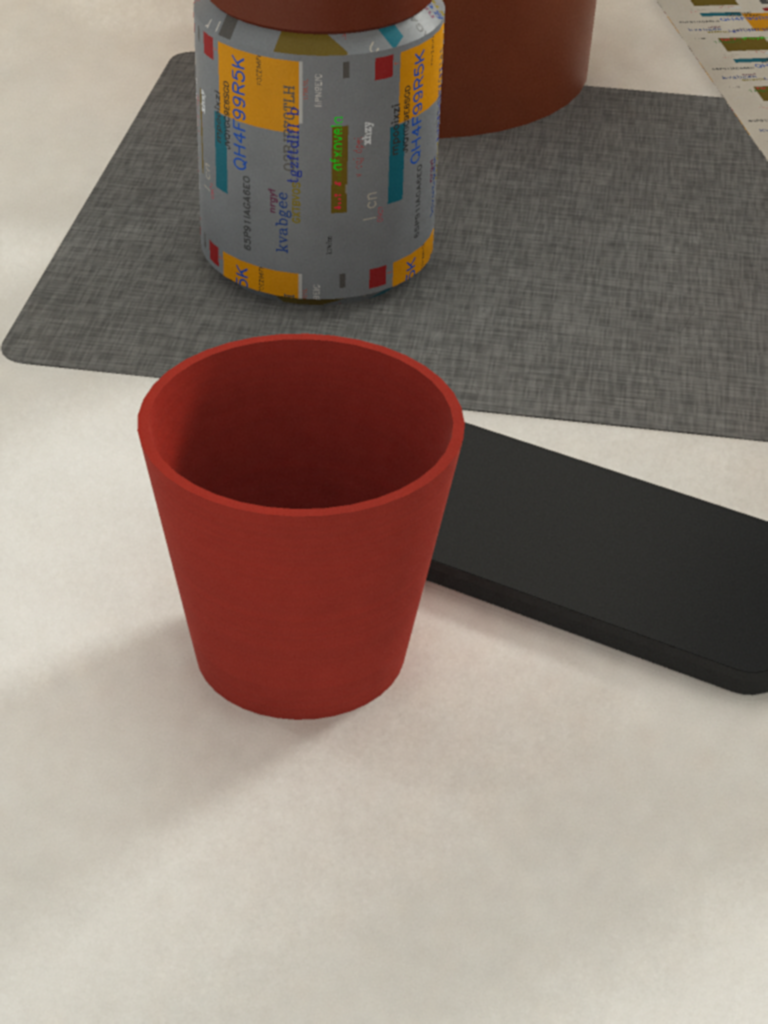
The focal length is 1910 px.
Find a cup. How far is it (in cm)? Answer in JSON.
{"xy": [300, 573], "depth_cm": 48.0}
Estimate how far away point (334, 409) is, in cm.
54.0
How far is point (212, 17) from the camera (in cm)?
65.3
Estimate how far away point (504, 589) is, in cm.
55.9
